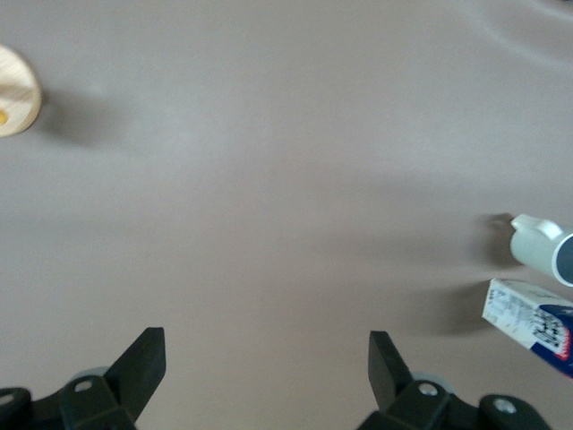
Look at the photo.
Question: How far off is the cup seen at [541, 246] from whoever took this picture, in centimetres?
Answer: 51.0 centimetres

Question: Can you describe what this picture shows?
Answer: A plain grey surface seen between two black gripper fingers, with a round wooden-looking object at the left edge and a pale mug and a white and blue box at the right edge.

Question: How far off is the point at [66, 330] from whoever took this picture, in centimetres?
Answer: 58.5 centimetres

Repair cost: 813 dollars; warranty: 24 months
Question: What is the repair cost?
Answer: 813 dollars

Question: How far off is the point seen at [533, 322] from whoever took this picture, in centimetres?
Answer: 49.4 centimetres

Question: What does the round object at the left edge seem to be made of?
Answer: Light-coloured wood

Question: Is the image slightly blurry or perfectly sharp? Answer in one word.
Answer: Blurry

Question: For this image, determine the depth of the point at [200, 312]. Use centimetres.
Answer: 58.8 centimetres

